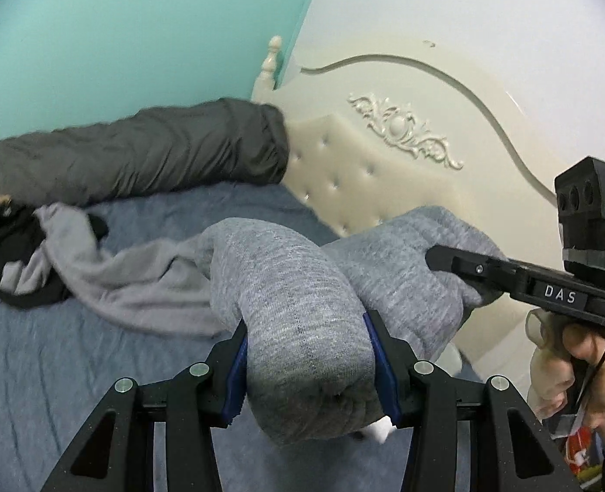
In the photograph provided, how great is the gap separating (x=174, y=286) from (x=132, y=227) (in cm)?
30.5

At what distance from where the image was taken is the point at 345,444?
14.45 inches

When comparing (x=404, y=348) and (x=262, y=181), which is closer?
(x=404, y=348)

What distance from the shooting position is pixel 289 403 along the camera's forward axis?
0.080m

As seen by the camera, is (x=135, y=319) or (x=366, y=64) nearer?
(x=135, y=319)

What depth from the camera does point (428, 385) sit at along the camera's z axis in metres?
0.063

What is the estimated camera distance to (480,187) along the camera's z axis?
482 millimetres

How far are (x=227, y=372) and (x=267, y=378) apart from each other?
0.047 feet

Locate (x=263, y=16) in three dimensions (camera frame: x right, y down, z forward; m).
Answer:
(-0.172, -0.953, 0.806)

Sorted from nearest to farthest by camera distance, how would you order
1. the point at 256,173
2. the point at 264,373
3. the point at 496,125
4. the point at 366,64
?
the point at 264,373 < the point at 496,125 < the point at 366,64 < the point at 256,173

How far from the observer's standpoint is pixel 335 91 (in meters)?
0.727

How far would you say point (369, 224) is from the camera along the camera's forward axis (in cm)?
72.5

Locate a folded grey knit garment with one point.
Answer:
[292, 296]

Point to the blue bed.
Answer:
(48, 362)

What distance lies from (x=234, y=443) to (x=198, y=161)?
2.522ft

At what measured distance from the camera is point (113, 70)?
0.623 meters

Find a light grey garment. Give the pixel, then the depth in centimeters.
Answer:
(135, 279), 46.6 centimeters

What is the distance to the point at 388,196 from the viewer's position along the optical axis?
26.08 inches

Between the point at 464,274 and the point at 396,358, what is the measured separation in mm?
101

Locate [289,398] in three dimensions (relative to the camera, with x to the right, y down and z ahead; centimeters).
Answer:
(-0.5, 5.1, 8.0)

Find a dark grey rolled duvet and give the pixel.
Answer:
[135, 161]
